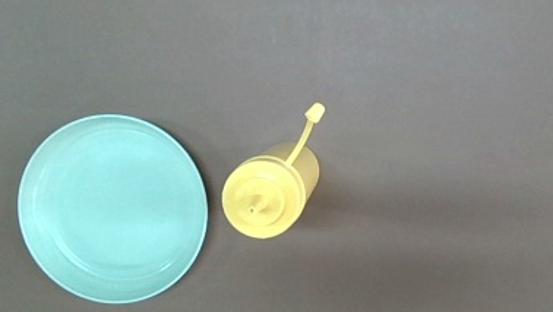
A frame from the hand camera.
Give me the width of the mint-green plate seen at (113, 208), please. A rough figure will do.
20 cm or so.
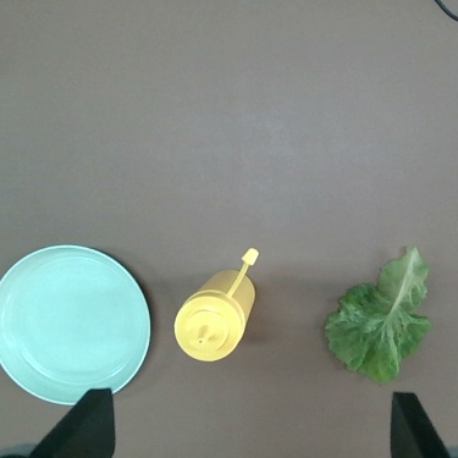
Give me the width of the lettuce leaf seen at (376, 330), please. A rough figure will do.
14 cm or so.
